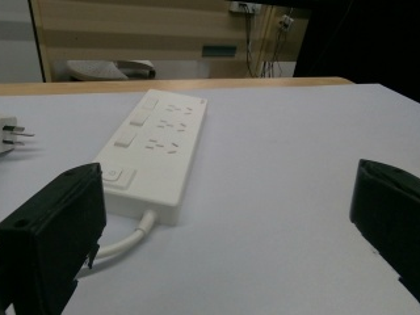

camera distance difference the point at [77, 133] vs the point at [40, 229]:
27.0 centimeters
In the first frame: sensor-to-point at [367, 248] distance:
25.5 centimeters
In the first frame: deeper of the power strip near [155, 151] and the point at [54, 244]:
The power strip near [155, 151]
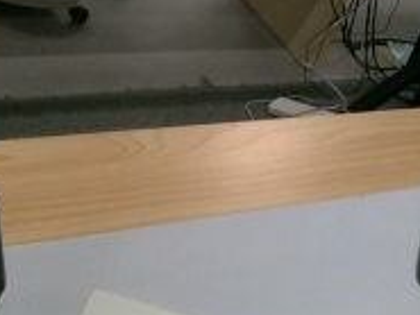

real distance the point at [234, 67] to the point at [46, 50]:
60.8 centimeters
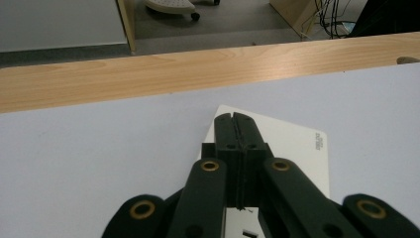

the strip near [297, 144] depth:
15.2 centimeters
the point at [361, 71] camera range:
25.4 centimeters
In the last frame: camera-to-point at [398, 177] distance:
16.8 centimeters
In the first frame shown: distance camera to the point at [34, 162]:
27.8 centimeters
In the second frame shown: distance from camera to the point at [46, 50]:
150.3 centimeters
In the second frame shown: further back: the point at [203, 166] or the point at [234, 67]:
The point at [234, 67]
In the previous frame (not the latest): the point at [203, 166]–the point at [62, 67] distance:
125.5 centimeters
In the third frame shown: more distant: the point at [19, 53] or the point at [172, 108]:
The point at [19, 53]
